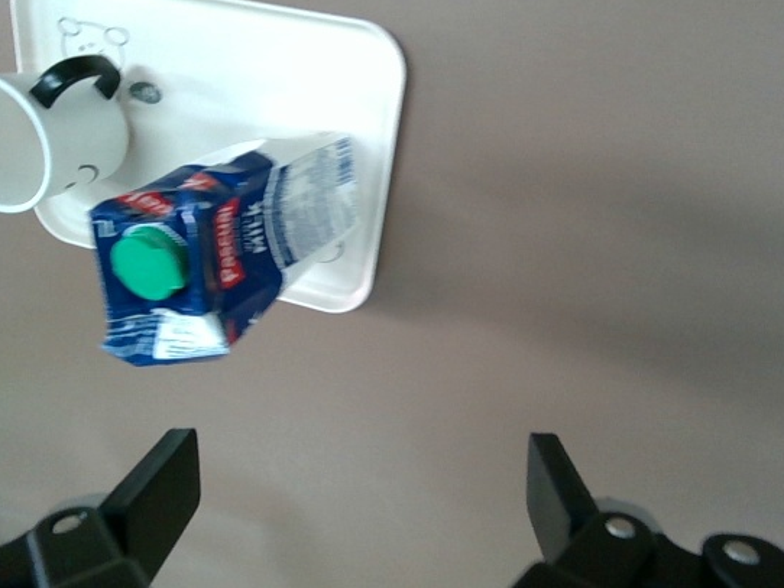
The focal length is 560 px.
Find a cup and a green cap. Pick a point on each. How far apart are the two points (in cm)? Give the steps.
Cup: pixel (23, 139), depth: about 42.1 cm
Green cap: pixel (146, 259), depth: about 22.8 cm
Gap in the image plane: about 20.3 cm
Depth gap = 42.1 - 22.8 = 19.3 cm
Distance = sqrt(gap in the image plane^2 + depth gap^2) = sqrt(20.3^2 + 19.3^2) = 28.0 cm
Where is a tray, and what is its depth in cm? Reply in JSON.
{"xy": [223, 71], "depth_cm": 40.4}
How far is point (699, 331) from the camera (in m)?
0.393
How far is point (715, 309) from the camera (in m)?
0.385
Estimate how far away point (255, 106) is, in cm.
40.7
